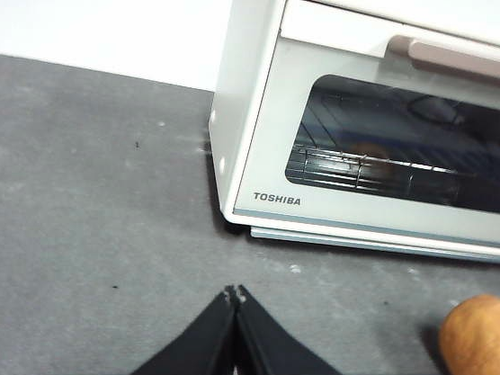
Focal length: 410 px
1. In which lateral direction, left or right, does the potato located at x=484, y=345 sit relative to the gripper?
right
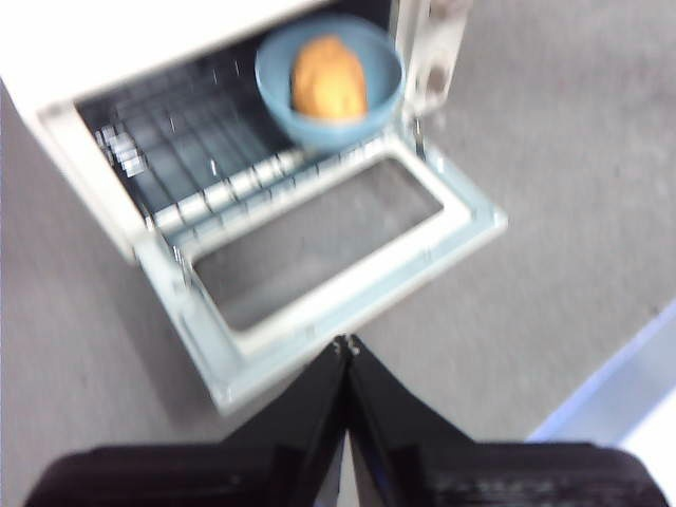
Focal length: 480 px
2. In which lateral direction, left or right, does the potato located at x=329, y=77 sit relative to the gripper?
left
